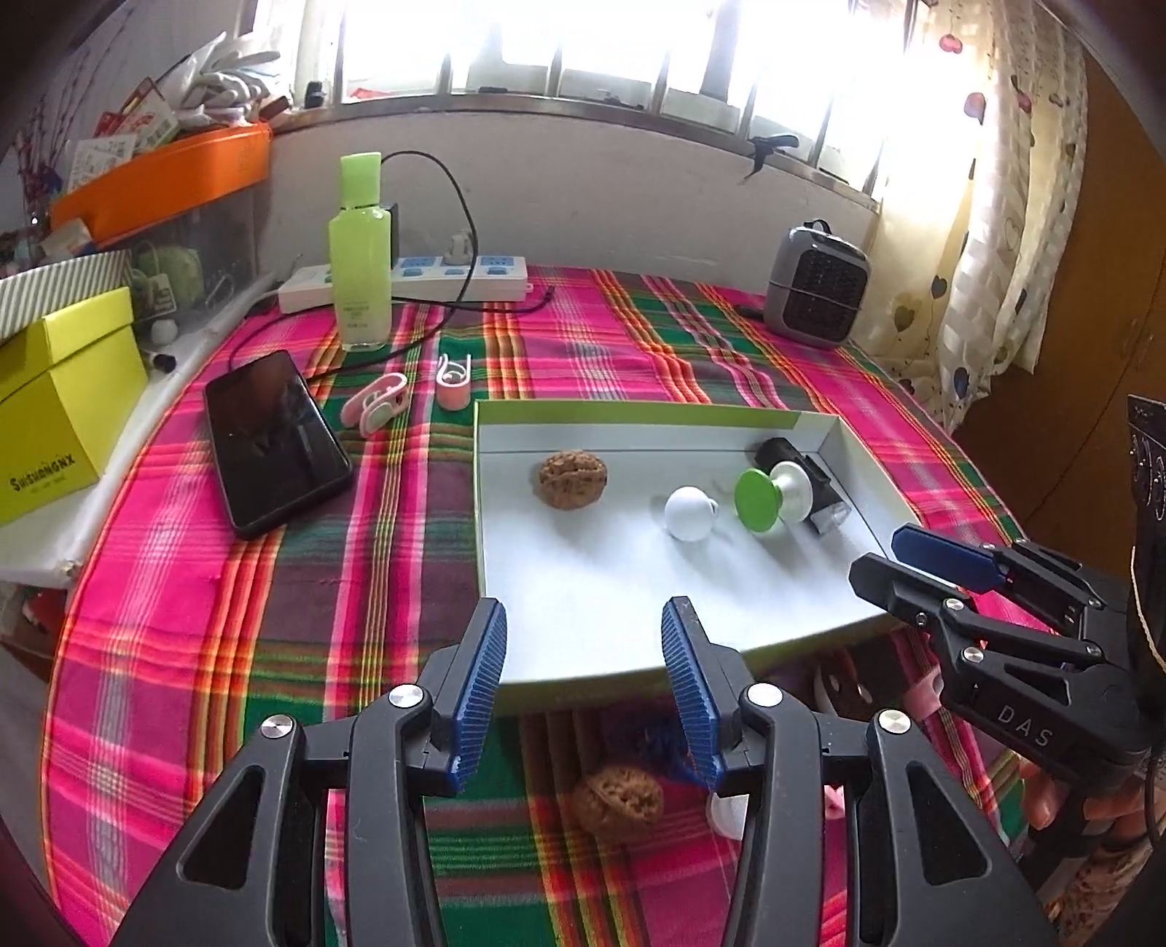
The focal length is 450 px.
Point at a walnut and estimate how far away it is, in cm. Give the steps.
Pixel: (573, 478)
Opposite edges: (534, 480), (607, 480)
Apparent size = 607 - 534 = 73 px
Physical size: about 3.5 cm
Depth = focal length * physical size / apparent size = 450 * 3.5 / 73 = 21.6 cm
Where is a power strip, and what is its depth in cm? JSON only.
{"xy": [409, 281], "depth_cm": 36.2}
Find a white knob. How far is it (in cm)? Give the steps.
Pixel: (689, 513)
Opposite edges: (677, 539), (701, 490)
Apparent size = sqrt((701 - 677)^2 + (539 - 490)^2) = 55 px
Physical size: about 2.6 cm
Depth = focal length * physical size / apparent size = 450 * 2.6 / 55 = 21.3 cm
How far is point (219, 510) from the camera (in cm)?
18.7
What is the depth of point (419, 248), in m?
0.501
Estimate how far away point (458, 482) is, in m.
0.226
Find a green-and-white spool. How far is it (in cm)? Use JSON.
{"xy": [766, 500], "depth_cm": 21.7}
